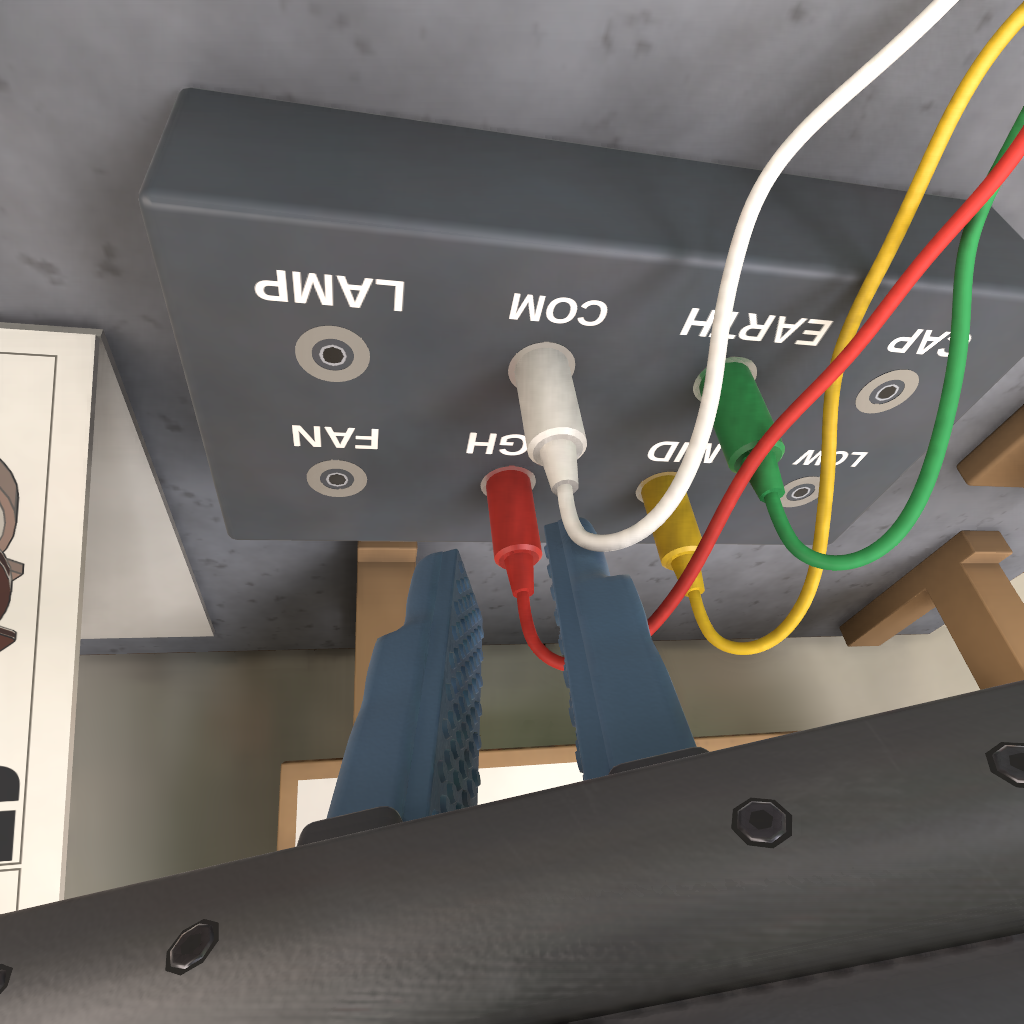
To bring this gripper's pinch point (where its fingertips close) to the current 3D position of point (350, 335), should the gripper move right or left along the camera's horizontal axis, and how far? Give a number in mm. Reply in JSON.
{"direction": "left", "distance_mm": 35}

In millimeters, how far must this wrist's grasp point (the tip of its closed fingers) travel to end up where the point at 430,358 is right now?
52

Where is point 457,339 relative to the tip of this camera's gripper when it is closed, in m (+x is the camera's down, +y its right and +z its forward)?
(-0.052, -0.012, -0.003)

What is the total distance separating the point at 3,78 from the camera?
0.451 feet

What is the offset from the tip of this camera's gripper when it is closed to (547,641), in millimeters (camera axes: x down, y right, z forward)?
(63, 21, 242)

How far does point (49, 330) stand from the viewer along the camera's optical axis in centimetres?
18.4

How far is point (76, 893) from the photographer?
301 millimetres

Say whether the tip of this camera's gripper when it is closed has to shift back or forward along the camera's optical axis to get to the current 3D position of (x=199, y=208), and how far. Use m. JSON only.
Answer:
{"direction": "back", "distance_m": 0.033}

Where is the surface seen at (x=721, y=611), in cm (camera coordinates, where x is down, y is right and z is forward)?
(5.8, 12.2, 38.8)

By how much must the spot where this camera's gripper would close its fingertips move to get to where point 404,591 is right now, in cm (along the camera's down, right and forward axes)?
(1.8, -4.4, 11.9)

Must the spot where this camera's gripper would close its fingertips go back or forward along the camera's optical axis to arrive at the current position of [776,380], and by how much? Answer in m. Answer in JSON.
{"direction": "forward", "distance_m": 0.019}

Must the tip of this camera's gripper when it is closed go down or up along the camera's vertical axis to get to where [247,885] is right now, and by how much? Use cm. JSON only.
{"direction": "down", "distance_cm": 2.1}

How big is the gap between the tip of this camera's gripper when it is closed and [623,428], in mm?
54

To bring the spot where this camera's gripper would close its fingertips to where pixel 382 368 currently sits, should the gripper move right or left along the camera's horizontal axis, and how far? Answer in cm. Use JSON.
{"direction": "left", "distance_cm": 3.0}

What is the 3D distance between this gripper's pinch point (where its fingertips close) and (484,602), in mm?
197

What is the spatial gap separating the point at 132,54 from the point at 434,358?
8.5 cm

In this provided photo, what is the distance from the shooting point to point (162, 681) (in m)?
0.36

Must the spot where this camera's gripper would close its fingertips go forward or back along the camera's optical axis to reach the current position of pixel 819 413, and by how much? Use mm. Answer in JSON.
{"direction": "forward", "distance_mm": 31}

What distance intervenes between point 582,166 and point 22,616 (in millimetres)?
179

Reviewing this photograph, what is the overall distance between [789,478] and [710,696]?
0.821ft
